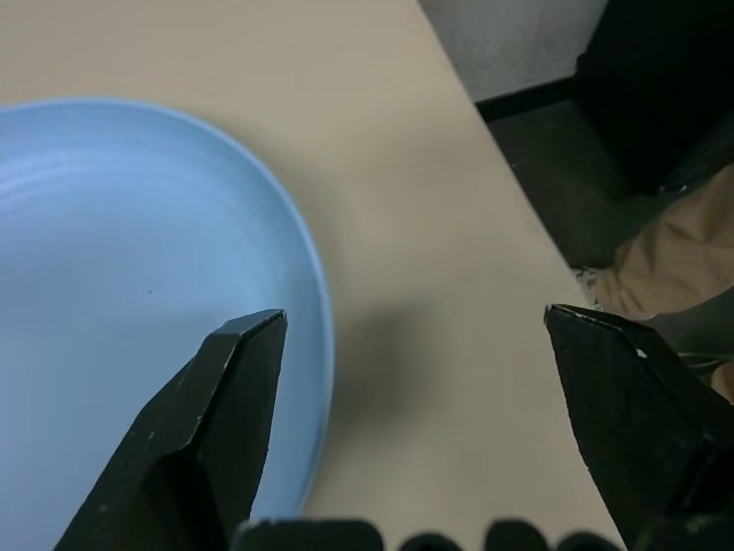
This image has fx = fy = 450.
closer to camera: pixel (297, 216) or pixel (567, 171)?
Pixel (297, 216)
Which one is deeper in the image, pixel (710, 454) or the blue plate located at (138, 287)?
The blue plate located at (138, 287)
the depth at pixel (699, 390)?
Roughly 6.6 cm
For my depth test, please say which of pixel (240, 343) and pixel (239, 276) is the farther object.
Pixel (239, 276)
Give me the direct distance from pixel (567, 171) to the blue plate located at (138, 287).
Roughly 105.0 cm
